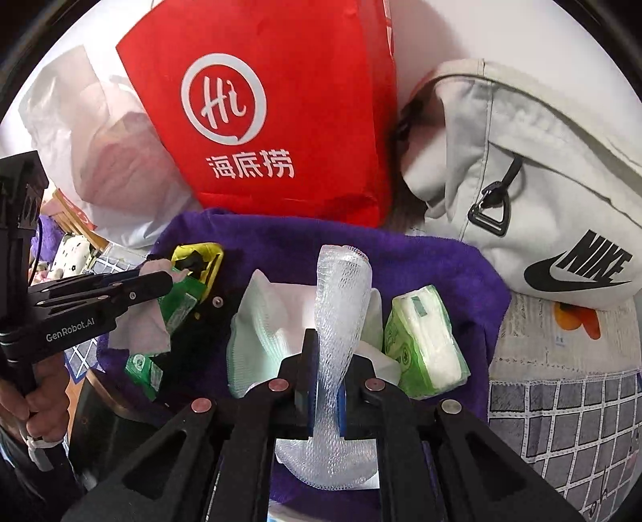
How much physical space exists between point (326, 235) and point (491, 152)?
0.499 feet

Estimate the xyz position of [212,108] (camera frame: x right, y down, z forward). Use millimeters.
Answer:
(-91, -132, 149)

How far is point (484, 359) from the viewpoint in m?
0.132

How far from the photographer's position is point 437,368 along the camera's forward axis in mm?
99

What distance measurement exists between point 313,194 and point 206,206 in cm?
15.7

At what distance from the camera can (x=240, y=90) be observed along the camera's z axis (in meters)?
0.132

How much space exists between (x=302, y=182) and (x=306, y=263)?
0.076m

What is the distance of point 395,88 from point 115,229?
37.2cm

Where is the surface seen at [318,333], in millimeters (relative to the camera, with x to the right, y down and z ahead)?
(-3, 28, 111)

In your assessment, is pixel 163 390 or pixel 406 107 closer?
pixel 163 390

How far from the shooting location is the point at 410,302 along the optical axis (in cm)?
11.8

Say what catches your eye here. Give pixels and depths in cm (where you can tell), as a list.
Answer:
- white foam net sleeve (341, 297)
- folded cloths (257, 333)
- tissue pack (425, 341): 10.6 cm

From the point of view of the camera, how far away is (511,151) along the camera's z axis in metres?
0.115

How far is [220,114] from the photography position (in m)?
0.154

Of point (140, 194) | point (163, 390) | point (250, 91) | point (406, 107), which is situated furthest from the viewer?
point (140, 194)

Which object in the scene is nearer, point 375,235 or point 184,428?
point 184,428

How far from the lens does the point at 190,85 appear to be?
5.18 inches

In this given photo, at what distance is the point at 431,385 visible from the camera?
96mm
